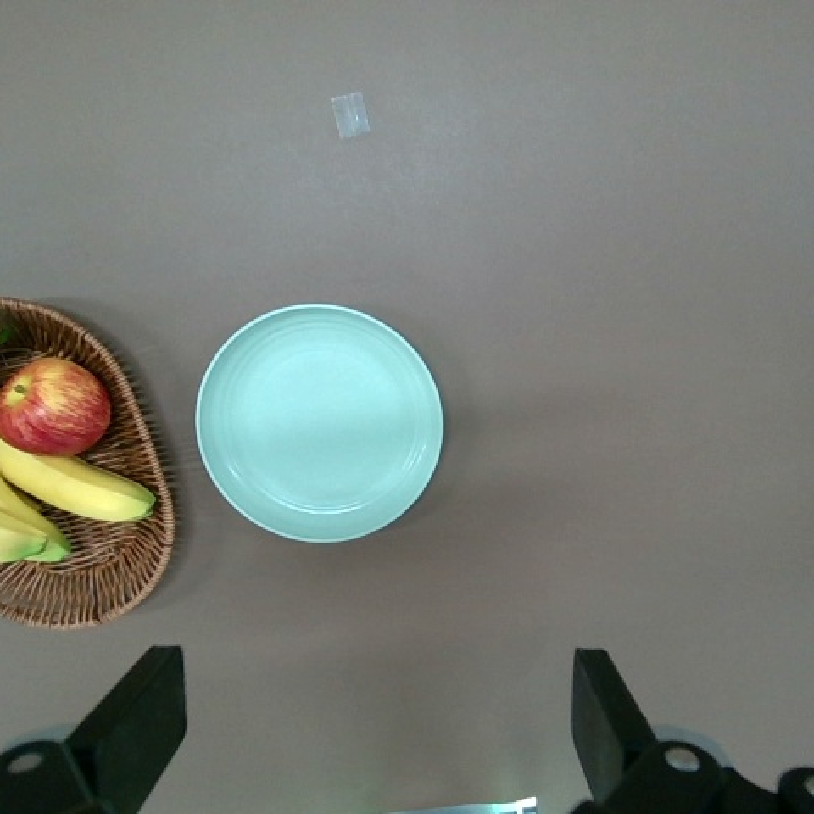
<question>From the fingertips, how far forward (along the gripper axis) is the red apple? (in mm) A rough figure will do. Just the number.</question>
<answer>308</answer>
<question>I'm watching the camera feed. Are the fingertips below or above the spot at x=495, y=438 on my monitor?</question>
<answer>below</answer>
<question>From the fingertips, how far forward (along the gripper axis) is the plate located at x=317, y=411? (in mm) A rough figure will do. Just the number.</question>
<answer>388</answer>
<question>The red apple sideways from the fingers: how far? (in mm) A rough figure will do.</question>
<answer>255 left</answer>
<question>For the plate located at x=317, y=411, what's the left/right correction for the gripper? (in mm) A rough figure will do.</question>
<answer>77 left</answer>
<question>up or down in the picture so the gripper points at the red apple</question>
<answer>up</answer>
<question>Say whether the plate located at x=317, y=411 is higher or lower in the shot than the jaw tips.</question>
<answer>higher</answer>
